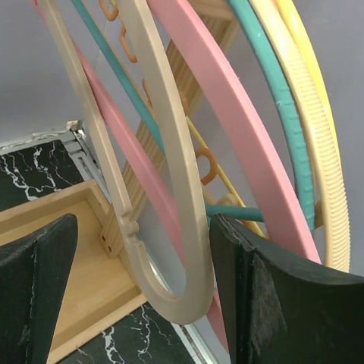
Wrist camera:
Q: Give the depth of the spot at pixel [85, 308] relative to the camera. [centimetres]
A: Estimated at 46.6 centimetres.
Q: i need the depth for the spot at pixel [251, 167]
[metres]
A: It's 0.122 metres away.
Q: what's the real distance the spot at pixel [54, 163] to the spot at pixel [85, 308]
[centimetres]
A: About 29.0 centimetres, straight-line.
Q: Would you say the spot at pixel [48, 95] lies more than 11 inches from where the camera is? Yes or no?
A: yes
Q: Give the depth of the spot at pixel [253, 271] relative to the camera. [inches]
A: Roughly 3.8 inches.
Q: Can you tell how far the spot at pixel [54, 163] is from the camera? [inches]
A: I'd estimate 23.2 inches.
